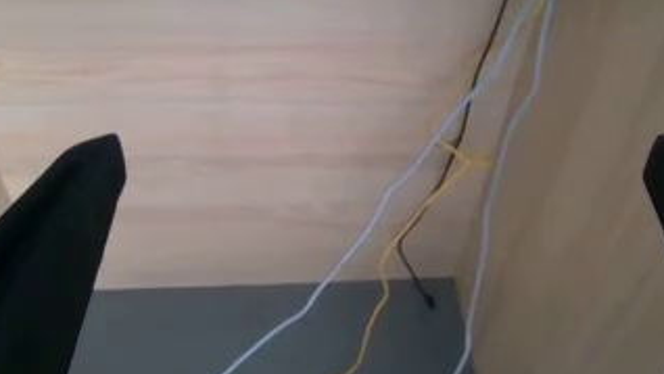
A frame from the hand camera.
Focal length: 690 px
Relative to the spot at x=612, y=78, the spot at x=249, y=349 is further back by 44.4 cm.
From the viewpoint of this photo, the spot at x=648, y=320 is 65.8 cm away.
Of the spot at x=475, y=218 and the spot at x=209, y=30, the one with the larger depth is the spot at x=475, y=218.
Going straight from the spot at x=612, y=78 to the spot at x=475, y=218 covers 45.4 cm.
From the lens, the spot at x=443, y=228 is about 114.9 cm away.
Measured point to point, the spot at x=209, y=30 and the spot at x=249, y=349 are 54.1 cm apart.
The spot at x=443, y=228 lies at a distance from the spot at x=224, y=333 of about 40.2 cm.
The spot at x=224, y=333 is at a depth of 116.5 cm.
